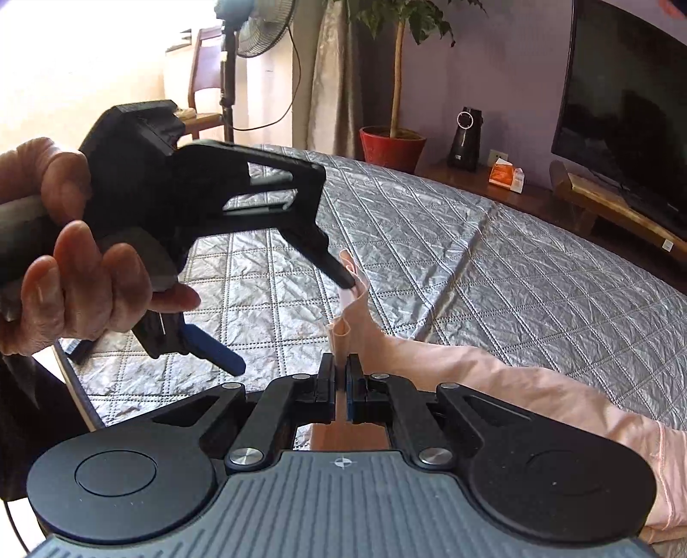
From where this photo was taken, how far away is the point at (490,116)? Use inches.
44.9 inches

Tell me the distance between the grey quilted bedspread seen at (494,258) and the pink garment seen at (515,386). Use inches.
9.2 inches

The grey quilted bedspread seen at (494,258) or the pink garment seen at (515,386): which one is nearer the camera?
the pink garment

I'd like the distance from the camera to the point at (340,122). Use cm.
117.5 centimeters

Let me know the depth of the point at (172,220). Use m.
0.144 meters

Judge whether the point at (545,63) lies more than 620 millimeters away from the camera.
yes

